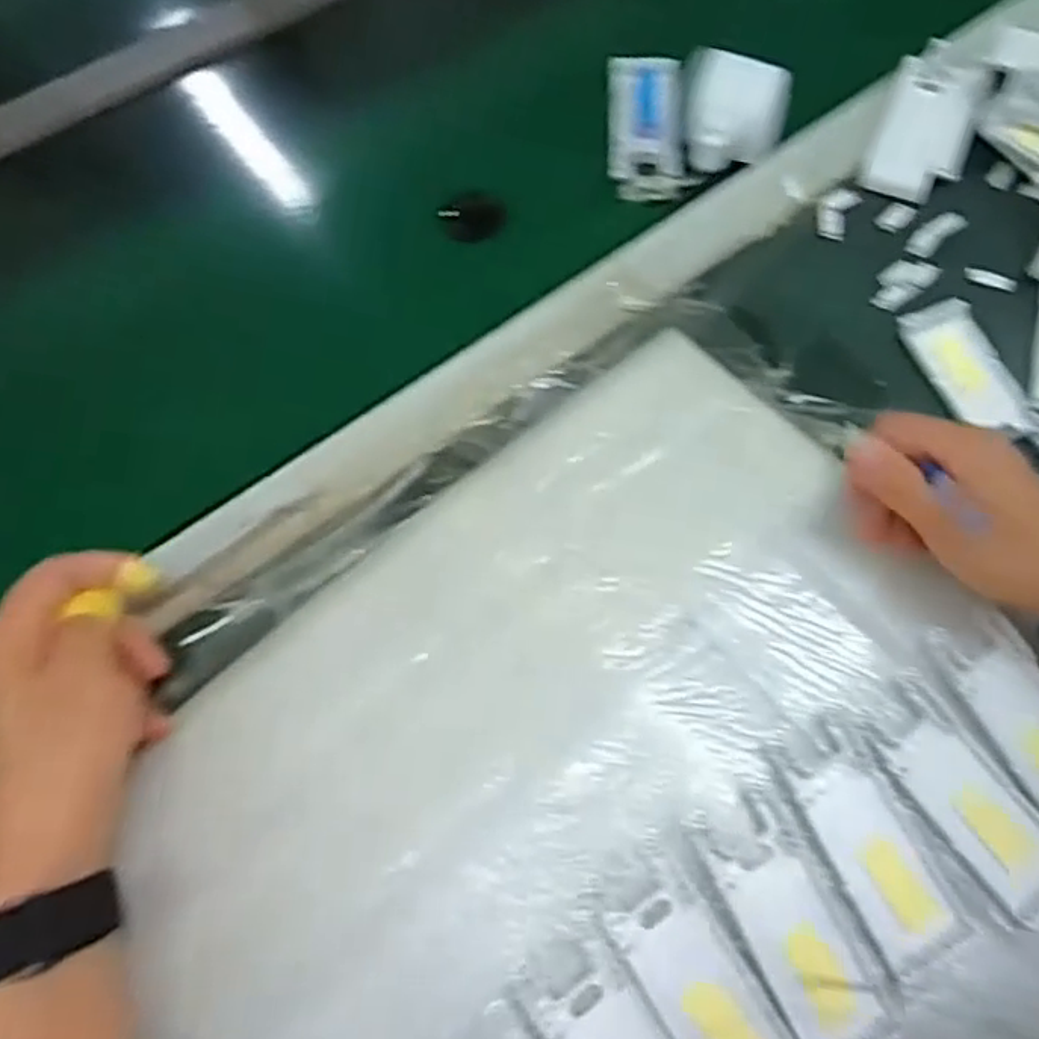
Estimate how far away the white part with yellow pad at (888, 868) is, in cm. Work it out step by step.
Endpoints: (821, 764), (934, 958)
True span ~ 9.4 cm
Span in pixels = sqrt((934 - 821)**2 + (958 - 764)**2) = 225 px
Focal length ~ 900 px
Depth = focal length * true span / span in pixels = 900 * 9.4 / 225 = 37.6 cm
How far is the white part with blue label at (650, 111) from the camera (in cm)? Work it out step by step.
Endpoints: (644, 56), (645, 178)
True span ~ 7.9 cm
Span in pixels = sqrt((645 - 644)**2 + (178 - 56)**2) = 122 px
Depth = focal length * true span / span in pixels = 900 * 7.9 / 122 = 58.3 cm
